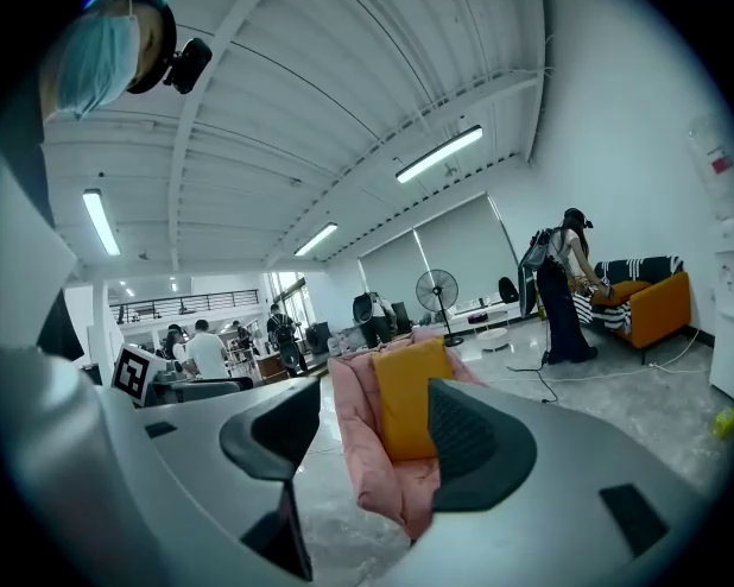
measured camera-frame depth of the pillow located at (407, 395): 2.3 ft
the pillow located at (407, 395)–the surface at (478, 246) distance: 11.6 ft
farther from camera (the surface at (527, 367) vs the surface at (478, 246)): the surface at (478, 246)
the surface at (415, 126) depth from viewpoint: 5.2 ft
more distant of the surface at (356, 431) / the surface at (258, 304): the surface at (258, 304)
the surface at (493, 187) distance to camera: 8.9 ft
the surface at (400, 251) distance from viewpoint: 13.9 ft
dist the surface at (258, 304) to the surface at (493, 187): 27.3 ft
